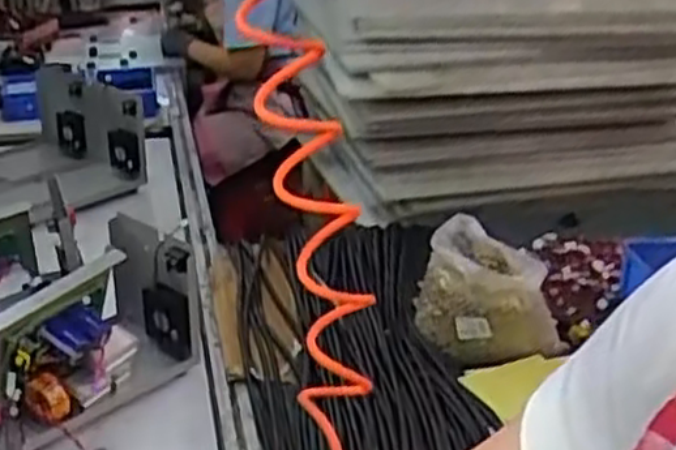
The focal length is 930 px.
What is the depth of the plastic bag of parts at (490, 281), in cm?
121.0
